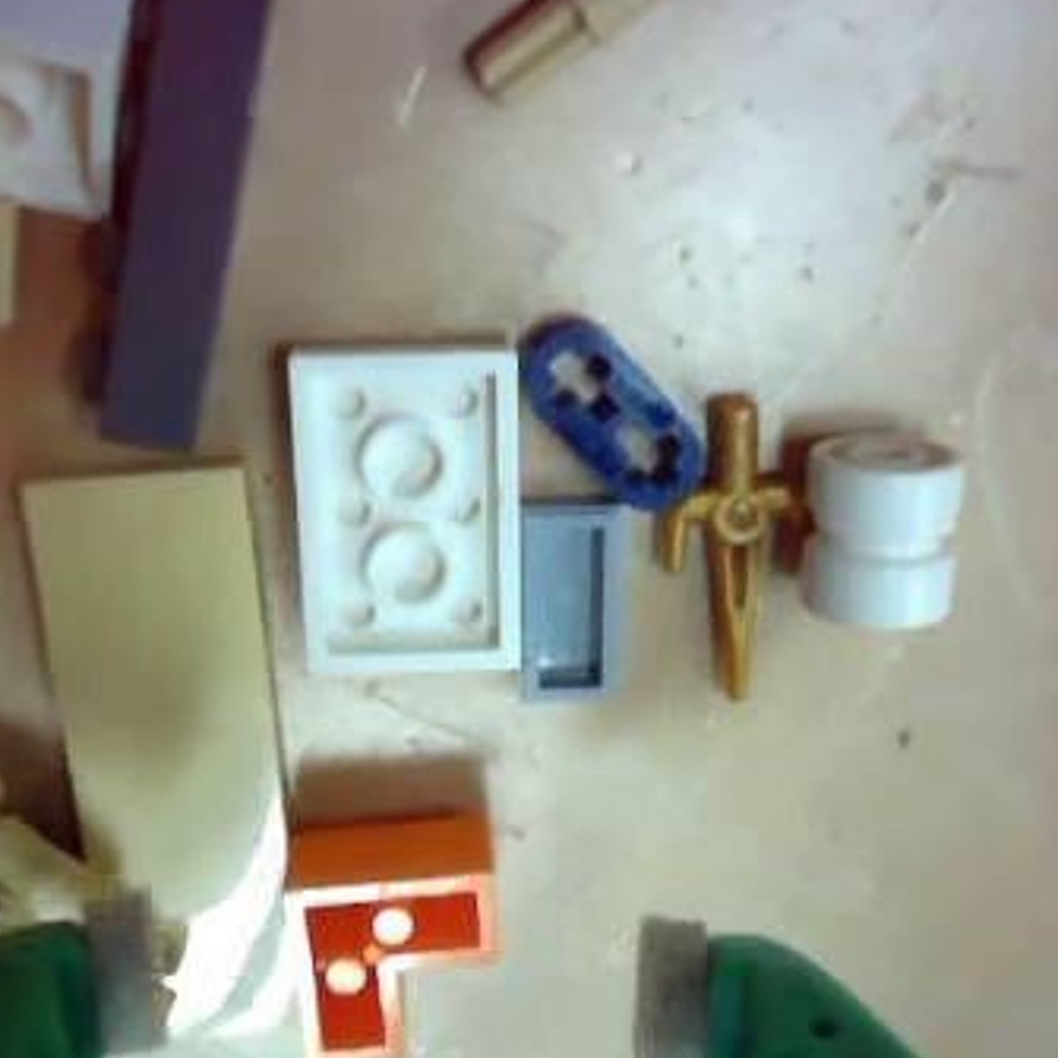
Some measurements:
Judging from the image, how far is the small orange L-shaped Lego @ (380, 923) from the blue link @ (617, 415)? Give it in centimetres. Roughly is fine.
8
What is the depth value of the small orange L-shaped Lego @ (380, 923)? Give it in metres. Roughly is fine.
0.16
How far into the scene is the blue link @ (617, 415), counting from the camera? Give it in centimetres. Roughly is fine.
15
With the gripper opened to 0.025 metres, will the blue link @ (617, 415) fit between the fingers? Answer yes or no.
yes
